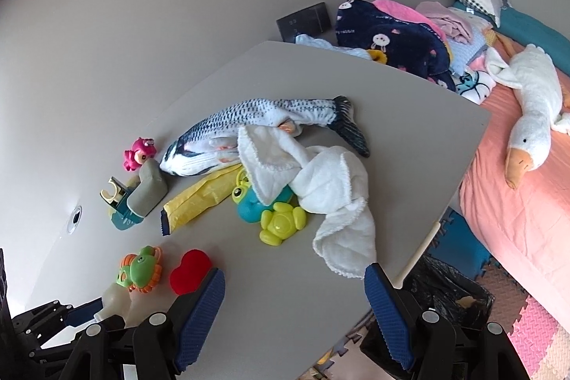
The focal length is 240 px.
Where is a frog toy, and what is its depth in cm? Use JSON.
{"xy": [289, 219], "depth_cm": 20.8}
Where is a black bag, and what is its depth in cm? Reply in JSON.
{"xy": [435, 283], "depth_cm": 68.6}
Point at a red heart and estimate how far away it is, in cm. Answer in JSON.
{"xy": [186, 278], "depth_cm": 19.7}
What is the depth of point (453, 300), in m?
0.69
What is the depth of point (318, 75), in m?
0.33
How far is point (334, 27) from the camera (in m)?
0.55
